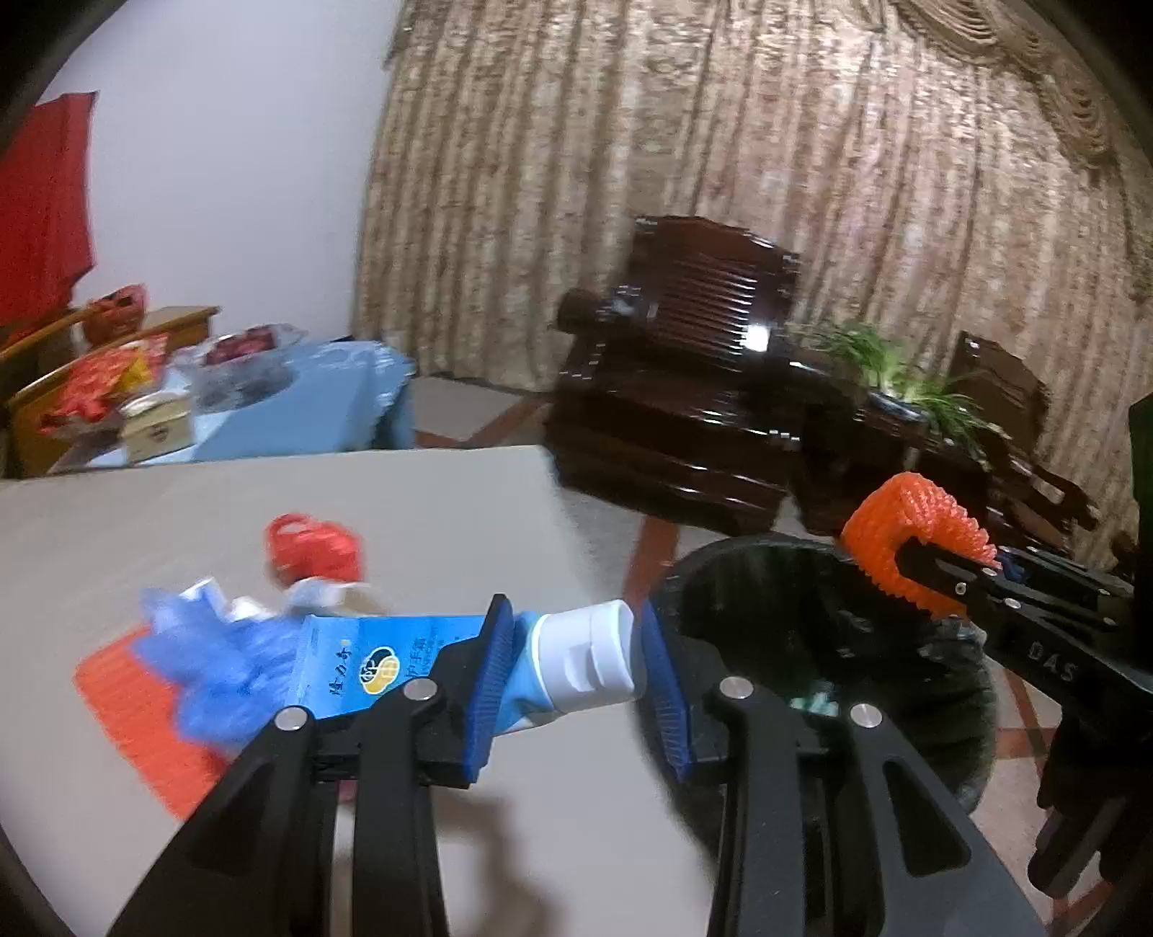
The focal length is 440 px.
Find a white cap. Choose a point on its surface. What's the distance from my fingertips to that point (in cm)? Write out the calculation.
Where the fingertips would meet: pixel (575, 606), depth ~ 13.1 cm
White cap: pixel (586, 652), depth ~ 10.3 cm
Ahead = object depth - fingertip depth = 10.3 - 13.1 = -2.8 cm
Right of the fingertips ~ 0.3 cm
Down from the fingertips ~ 0.4 cm
Straight-line distance = sqrt(ahead**2 + right**2 + down**2) = sqrt((-2.8)**2 + 0.3**2 + 0.4**2) = 2.8 cm
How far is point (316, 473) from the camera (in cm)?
43.8
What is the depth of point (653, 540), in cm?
129.2
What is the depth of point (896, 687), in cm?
32.8
